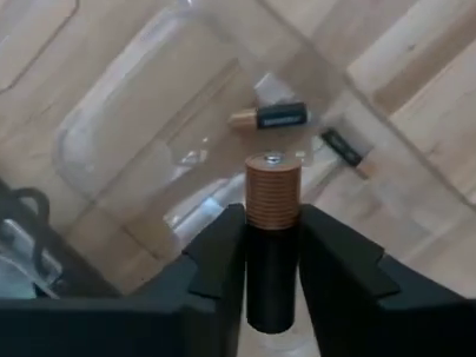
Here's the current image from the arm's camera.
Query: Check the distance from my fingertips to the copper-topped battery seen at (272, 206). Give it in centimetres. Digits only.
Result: 2.1
